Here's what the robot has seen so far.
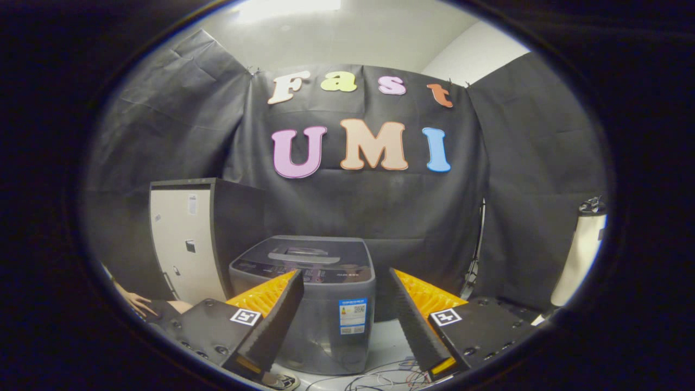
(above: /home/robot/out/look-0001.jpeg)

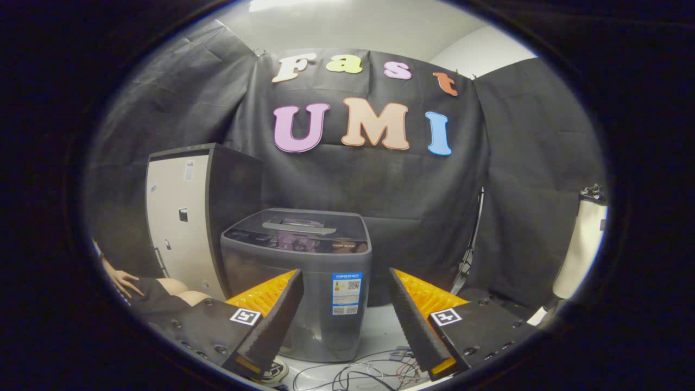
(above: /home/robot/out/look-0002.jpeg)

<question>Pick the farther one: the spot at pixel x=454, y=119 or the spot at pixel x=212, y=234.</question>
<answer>the spot at pixel x=454, y=119</answer>
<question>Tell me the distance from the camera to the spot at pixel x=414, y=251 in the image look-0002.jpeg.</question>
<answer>88.5 centimetres</answer>
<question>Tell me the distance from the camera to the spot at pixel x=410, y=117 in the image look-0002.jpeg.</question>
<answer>78.3 centimetres</answer>
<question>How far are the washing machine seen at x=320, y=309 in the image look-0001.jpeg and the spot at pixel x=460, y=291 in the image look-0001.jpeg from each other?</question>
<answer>122.5 centimetres</answer>
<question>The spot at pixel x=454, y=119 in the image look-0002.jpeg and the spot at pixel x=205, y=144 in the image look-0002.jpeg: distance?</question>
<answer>114.7 centimetres</answer>
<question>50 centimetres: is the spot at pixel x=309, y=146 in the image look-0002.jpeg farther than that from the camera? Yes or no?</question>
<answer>yes</answer>
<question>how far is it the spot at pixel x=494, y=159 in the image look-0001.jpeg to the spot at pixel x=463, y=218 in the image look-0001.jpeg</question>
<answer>50.0 centimetres</answer>
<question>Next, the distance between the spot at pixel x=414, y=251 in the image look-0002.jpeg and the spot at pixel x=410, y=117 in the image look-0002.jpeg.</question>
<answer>81.6 centimetres</answer>
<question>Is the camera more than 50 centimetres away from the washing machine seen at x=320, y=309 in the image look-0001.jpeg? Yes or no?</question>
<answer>no</answer>
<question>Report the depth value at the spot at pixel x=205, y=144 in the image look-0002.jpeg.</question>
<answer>28.9 centimetres</answer>
